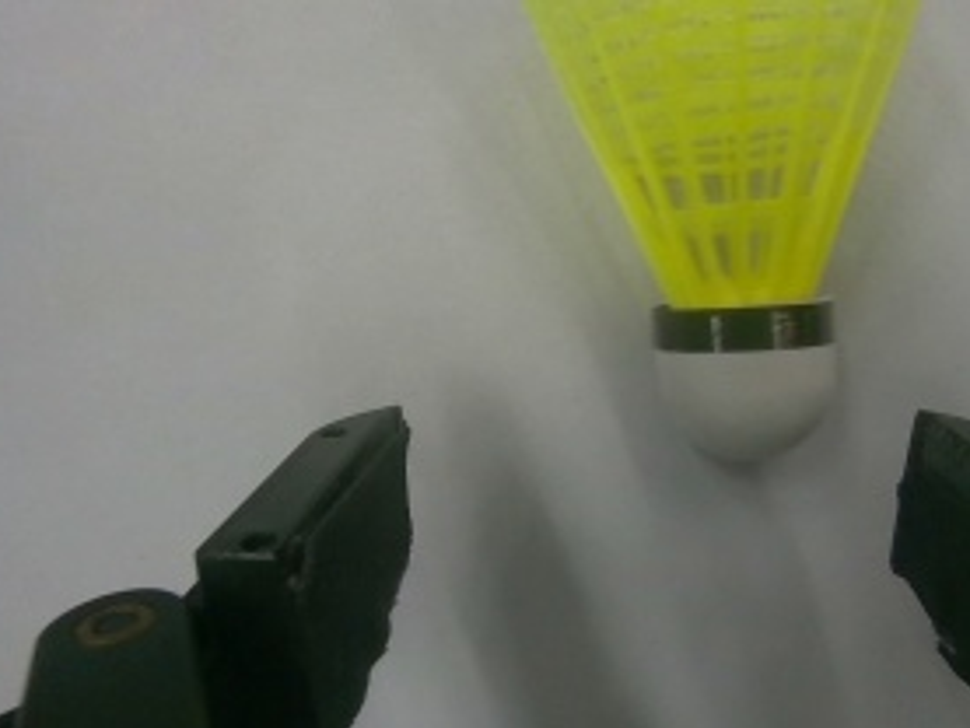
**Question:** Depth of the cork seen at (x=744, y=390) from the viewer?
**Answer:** 0.107 m

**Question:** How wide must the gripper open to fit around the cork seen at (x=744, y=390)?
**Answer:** 0.025 m

